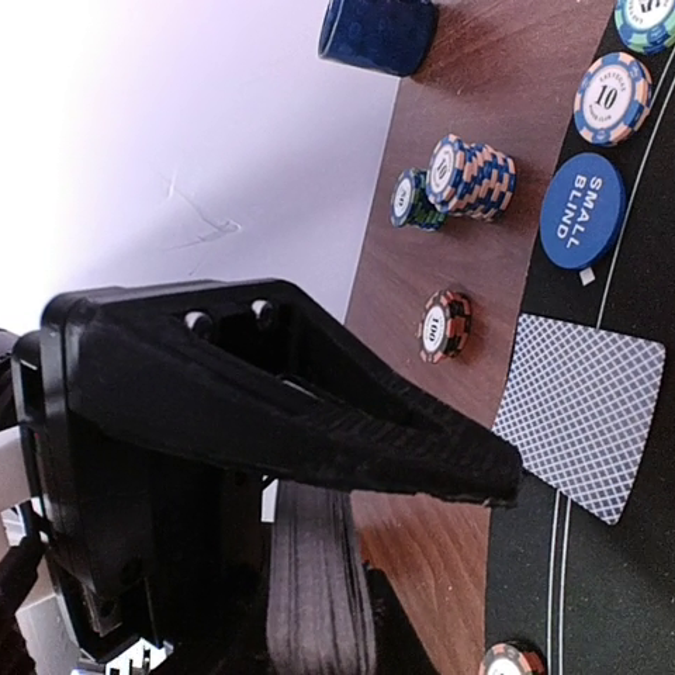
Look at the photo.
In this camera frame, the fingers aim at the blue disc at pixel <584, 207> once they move up.
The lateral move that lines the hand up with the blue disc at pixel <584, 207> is 101 millimetres to the right.
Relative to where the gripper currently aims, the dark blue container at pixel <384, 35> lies 51 millimetres to the right and 177 millimetres up.
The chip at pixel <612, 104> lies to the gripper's right.
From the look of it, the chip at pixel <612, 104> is 144 millimetres from the camera.
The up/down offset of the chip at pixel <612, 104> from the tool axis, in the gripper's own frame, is 109 millimetres up.
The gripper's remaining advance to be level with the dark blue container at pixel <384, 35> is 353 millimetres.
